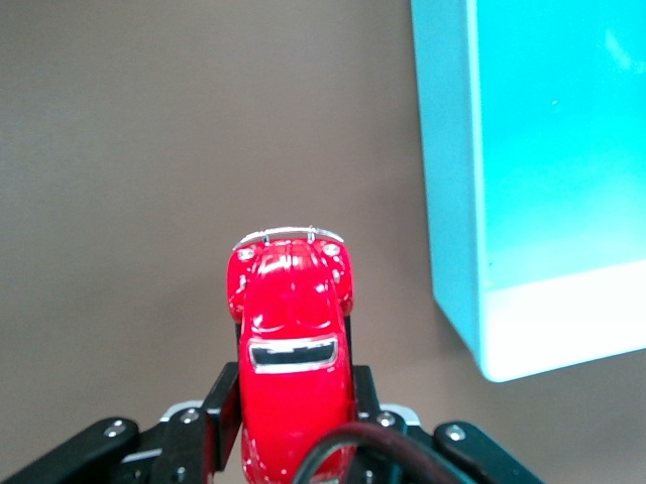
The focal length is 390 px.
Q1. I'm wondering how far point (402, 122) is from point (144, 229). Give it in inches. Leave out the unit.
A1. 8.2

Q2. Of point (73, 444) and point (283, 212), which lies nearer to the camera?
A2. point (73, 444)

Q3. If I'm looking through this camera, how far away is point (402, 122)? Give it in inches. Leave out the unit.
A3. 11.7

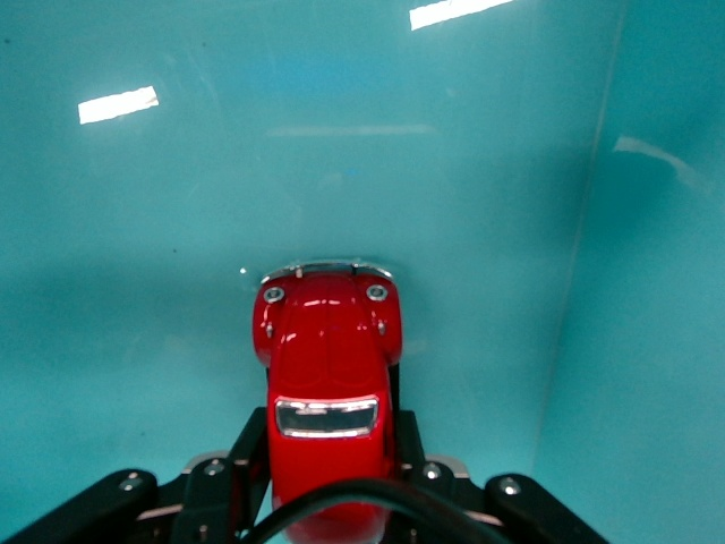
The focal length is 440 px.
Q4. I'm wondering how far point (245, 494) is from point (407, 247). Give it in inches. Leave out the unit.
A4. 3.8

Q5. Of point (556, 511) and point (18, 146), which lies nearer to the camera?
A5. point (556, 511)

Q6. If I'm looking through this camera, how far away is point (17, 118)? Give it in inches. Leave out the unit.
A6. 5.5

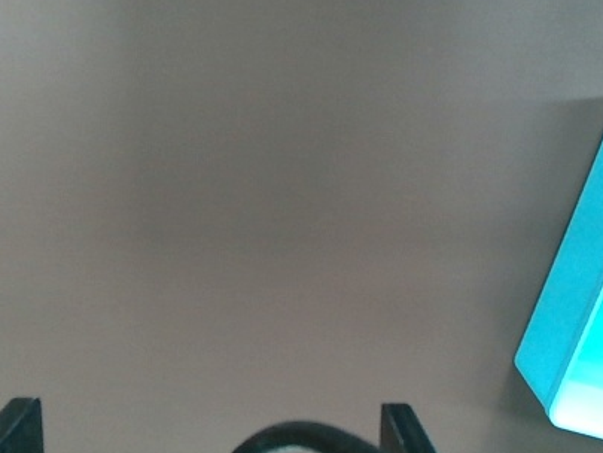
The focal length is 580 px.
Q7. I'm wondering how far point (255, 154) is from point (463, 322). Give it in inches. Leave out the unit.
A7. 10.2

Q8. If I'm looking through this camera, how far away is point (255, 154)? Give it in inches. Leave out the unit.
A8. 20.7

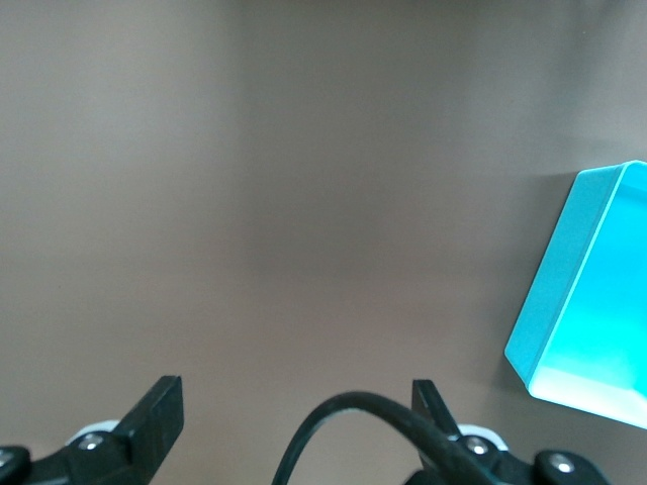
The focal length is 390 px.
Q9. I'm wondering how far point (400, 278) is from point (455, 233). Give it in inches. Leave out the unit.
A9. 3.8

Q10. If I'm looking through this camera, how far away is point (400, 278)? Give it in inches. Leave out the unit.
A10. 21.4

